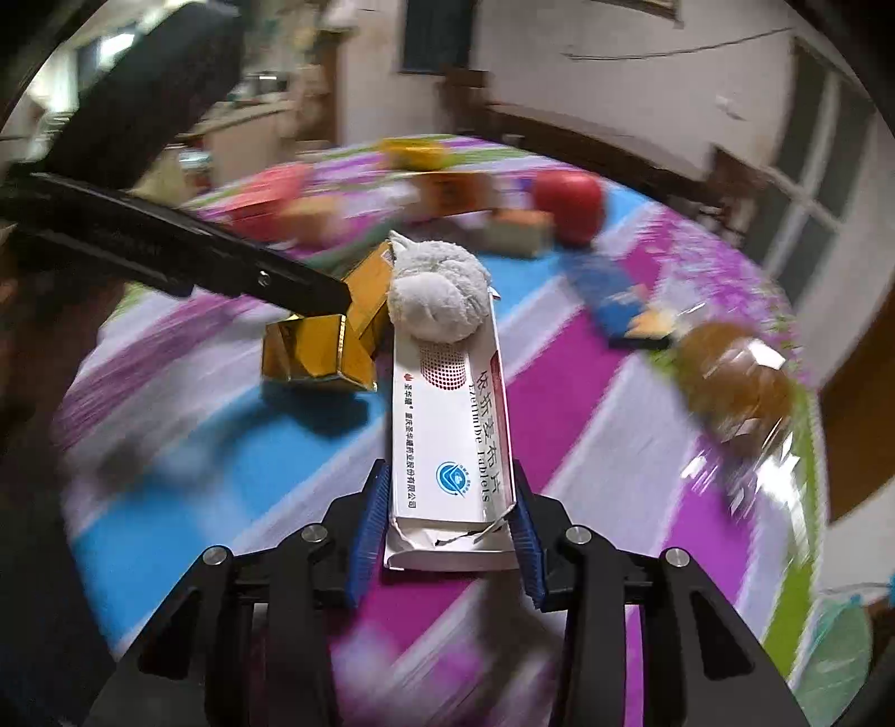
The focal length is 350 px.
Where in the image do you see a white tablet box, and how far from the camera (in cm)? column 448, row 425, 13 cm
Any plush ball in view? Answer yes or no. yes
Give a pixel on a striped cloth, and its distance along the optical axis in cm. column 560, row 392, 17 cm
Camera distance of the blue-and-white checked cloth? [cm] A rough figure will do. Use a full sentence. I can't find the blue-and-white checked cloth in this picture.
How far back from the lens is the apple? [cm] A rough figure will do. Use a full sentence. The camera is separated from the apple by 23 cm.
